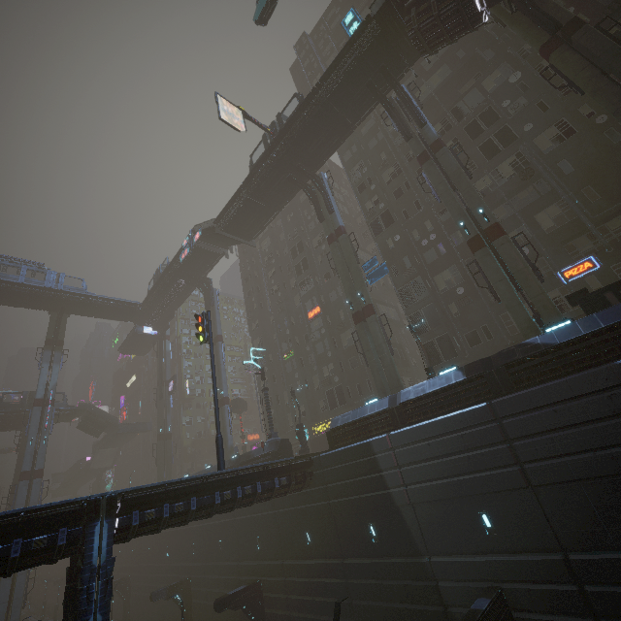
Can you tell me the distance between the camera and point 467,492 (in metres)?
14.7

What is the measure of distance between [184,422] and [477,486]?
2472 inches

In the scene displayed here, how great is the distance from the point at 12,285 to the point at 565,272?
6150 centimetres

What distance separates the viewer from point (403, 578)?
53.1 ft

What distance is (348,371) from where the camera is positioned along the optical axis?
3531cm

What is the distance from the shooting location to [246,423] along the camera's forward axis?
250ft

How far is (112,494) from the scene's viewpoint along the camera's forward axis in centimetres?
1391

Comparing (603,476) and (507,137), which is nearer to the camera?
(603,476)

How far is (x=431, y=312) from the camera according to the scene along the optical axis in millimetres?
27906

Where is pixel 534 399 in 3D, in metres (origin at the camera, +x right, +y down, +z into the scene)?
(9.74, 3.87, 13.52)

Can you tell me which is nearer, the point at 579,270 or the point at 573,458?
the point at 573,458

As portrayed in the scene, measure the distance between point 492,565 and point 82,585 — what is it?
55.1ft

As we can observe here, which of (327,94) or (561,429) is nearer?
(561,429)

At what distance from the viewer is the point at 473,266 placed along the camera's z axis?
27469 millimetres

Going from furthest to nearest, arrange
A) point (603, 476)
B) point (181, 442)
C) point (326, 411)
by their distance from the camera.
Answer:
1. point (181, 442)
2. point (326, 411)
3. point (603, 476)

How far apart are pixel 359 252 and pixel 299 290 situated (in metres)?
9.95

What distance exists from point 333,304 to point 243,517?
78.2 feet

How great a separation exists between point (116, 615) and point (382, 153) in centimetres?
7019

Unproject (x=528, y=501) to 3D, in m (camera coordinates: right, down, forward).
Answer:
(9.28, 8.12, 13.23)

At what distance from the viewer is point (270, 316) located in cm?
4809

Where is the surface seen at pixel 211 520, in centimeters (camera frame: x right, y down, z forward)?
(-953, 2014, 2977)

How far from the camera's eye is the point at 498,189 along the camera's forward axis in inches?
1044

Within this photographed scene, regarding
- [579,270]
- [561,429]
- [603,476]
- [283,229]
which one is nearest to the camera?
[603,476]
